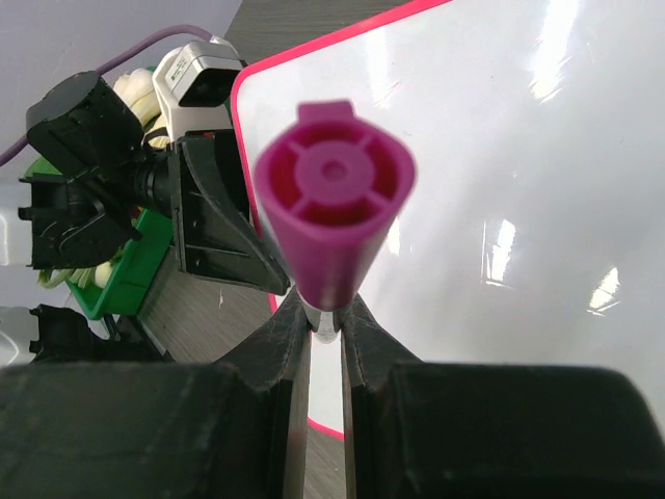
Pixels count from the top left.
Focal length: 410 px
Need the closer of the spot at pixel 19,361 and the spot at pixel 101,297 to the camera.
the spot at pixel 19,361
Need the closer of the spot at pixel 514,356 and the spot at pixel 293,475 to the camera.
the spot at pixel 293,475
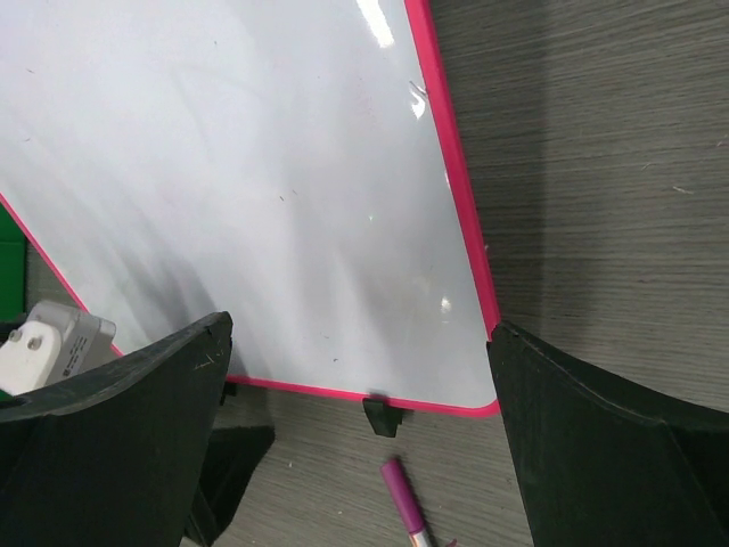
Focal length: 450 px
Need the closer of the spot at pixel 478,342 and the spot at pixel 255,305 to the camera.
the spot at pixel 478,342
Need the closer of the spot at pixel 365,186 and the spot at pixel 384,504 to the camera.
the spot at pixel 365,186
